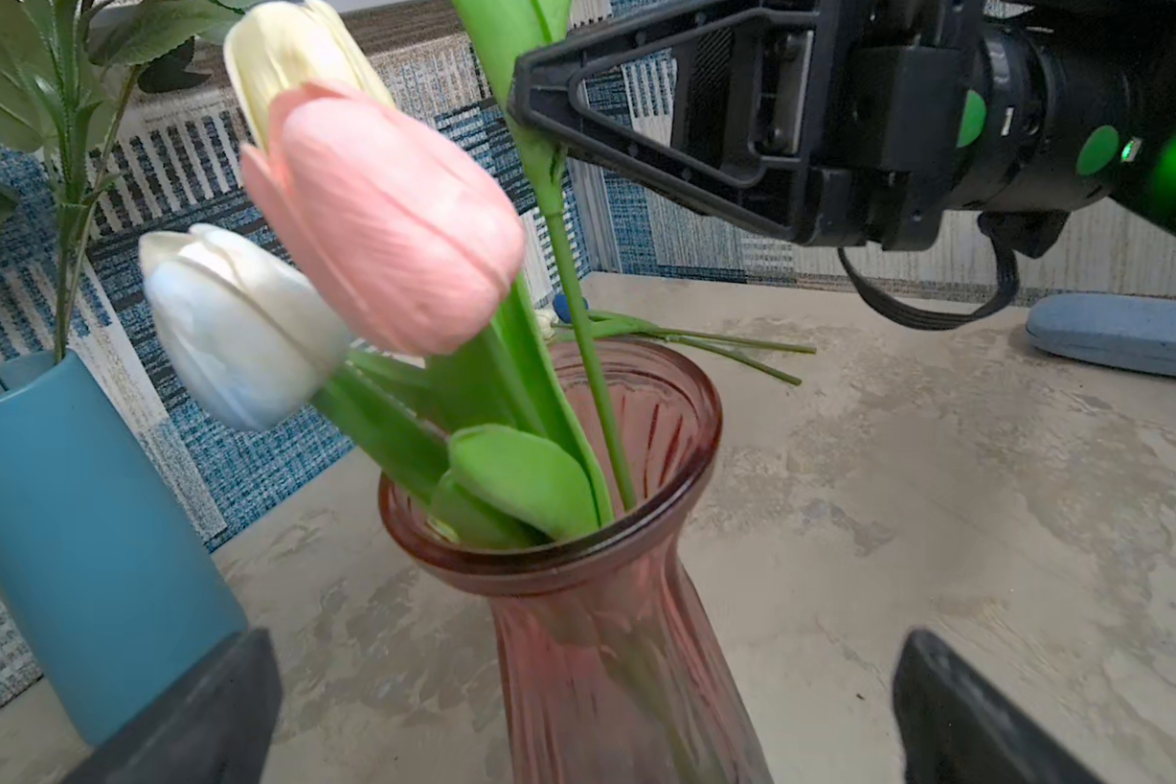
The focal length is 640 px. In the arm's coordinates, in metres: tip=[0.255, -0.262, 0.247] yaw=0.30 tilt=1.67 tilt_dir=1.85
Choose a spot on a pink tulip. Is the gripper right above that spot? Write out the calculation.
Pink tulip: at (399, 227)
Where the gripper would land: below the picture
Error right in the picture ~ -0.013 m
Error up in the picture ~ 0.026 m
Picture right, in the arm's axes = (cos(yaw), sin(yaw)) = (cos(0.30), sin(0.30)) = (0.955, 0.296)
Picture up, in the arm's axes = (-sin(yaw), cos(yaw)) = (-0.296, 0.955)
Move = error right * picture right + error up * picture up = -0.013 * (0.955, 0.296) + 0.026 * (-0.296, 0.955) = (-0.020, 0.021) m
New position = tip + move = (0.255, -0.262) + (-0.020, 0.021) = (0.235, -0.241) m
Length of the move = sqrt((-0.020)**2 + 0.021**2) = 0.029 m
Lined up (within 0.02 m)? 0.029 >= 0.02, so no
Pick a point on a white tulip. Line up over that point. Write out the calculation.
White tulip: at (253, 338)
Where the gripper would land: below the picture
Error right in the picture ~ -0.055 m
Error up in the picture ~ 0.049 m
Picture right, in the arm's axes = (cos(yaw), sin(yaw)) = (cos(0.30), sin(0.30)) = (0.955, 0.296)
Picture up, in the arm's axes = (-sin(yaw), cos(yaw)) = (-0.296, 0.955)
Move = error right * picture right + error up * picture up = -0.055 * (0.955, 0.296) + 0.049 * (-0.296, 0.955) = (-0.067, 0.031) m
New position = tip + move = (0.255, -0.262) + (-0.067, 0.031) = (0.188, -0.231) m
Length of the move = sqrt((-0.067)**2 + 0.031**2) = 0.074 m
Lined up to begin with (within 0.02 m)? 0.074 >= 0.02, so no
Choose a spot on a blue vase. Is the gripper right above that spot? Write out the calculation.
Blue vase: at (93, 554)
Where the gripper would land: below the picture
Error right in the picture ~ -0.290 m
Error up in the picture ~ 0.215 m
Picture right, in the arm's axes = (cos(yaw), sin(yaw)) = (cos(0.30), sin(0.30)) = (0.955, 0.296)
Picture up, in the arm's axes = (-sin(yaw), cos(yaw)) = (-0.296, 0.955)
Move = error right * picture right + error up * picture up = -0.290 * (0.955, 0.296) + 0.215 * (-0.296, 0.955) = (-0.341, 0.119) m
New position = tip + move = (0.255, -0.262) + (-0.341, 0.119) = (-0.086, -0.143) m
Length of the move = sqrt((-0.341)**2 + 0.119**2) = 0.361 m
Lined up (within 0.02 m)? 0.361 >= 0.02, so no
